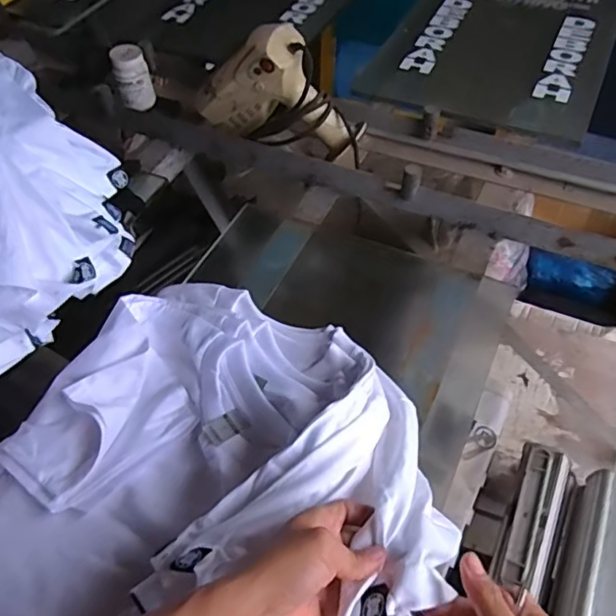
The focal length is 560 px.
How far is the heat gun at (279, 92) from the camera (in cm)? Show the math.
Edge pixels: (207, 80), (367, 126)
Real size ≈ 26.5 cm
Size in the image = √((367 - 207)² + (126 - 80)²) = 166 px
Depth = focal length · real size / size in the image = 560 · 26.5 / 166 = 89.4 cm
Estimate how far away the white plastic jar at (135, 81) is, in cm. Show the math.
Edge pixels: (122, 43), (143, 112)
Real size ≈ 13.4 cm
Size in the image = √((143 - 122)² + (112 - 43)²) = 72 px
Depth = focal length · real size / size in the image = 560 · 13.4 / 72 = 104.2 cm
